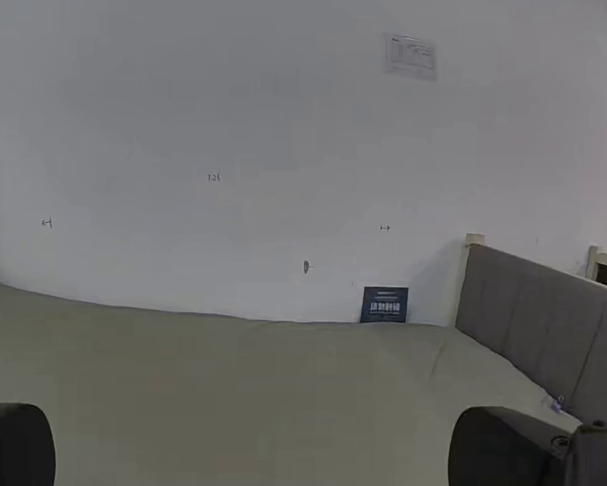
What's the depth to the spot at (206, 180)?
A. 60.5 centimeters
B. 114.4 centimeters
B
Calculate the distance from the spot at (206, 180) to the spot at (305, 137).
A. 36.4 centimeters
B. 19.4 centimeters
A
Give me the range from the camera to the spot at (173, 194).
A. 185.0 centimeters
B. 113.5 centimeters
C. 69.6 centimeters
B
